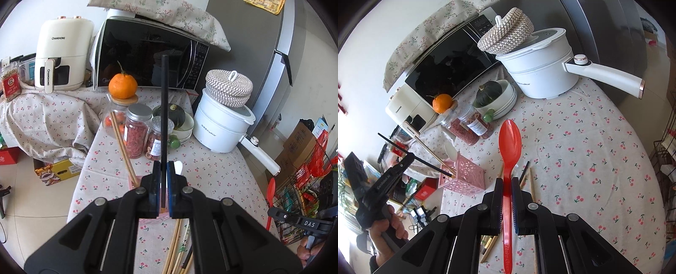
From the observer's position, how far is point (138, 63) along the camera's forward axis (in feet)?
1.328

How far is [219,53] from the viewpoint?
0.591 metres

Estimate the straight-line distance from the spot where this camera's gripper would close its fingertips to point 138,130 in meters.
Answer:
0.179

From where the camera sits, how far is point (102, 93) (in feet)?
1.417

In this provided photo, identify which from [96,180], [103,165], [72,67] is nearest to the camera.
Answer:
[96,180]

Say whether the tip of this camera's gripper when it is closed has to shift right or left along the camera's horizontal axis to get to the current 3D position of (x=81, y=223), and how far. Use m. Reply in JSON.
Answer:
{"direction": "left", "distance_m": 0.041}

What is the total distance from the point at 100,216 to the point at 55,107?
464mm

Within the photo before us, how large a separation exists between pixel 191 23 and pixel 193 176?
21.07 inches

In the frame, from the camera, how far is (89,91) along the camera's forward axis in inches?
16.31

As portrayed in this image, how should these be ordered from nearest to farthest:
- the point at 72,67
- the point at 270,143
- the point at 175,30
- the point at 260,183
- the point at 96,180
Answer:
1. the point at 96,180
2. the point at 72,67
3. the point at 175,30
4. the point at 260,183
5. the point at 270,143

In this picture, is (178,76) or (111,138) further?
(178,76)

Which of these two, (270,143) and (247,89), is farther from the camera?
(270,143)

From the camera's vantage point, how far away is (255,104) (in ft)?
1.614

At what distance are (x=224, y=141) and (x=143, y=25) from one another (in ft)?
1.573

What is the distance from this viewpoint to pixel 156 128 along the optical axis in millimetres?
305

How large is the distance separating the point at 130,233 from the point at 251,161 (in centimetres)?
127.5

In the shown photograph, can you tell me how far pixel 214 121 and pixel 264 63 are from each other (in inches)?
16.19

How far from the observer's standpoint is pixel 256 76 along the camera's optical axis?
1.501 feet

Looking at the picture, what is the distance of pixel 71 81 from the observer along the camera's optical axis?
14.29 inches

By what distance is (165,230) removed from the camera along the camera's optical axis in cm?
22.1

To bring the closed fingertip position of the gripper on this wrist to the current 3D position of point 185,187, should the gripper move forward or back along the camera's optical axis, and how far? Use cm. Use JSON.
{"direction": "back", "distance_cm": 5.4}

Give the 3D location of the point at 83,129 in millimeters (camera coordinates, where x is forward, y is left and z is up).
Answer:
(425, 302, 11)

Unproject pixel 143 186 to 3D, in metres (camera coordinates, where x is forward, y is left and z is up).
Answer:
(0.082, 0.014, -0.037)

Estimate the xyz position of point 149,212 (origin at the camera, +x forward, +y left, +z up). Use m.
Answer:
(0.062, 0.008, -0.045)

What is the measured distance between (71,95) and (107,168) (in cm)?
29.8

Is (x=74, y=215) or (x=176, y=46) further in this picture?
(x=176, y=46)

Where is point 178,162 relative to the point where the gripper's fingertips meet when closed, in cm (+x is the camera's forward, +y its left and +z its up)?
(6.7, -2.3, -1.2)
